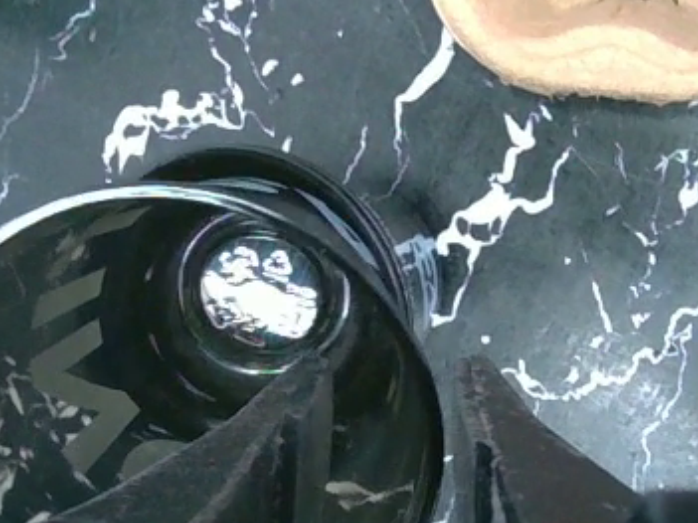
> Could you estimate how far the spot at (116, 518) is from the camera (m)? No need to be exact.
0.08 m
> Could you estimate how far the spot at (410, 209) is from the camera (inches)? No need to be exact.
12 in
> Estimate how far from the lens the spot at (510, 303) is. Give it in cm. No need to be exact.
29 cm
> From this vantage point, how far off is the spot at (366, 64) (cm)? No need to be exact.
30 cm
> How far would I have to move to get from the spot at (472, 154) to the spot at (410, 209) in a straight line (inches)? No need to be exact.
1 in
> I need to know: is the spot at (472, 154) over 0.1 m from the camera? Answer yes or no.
yes
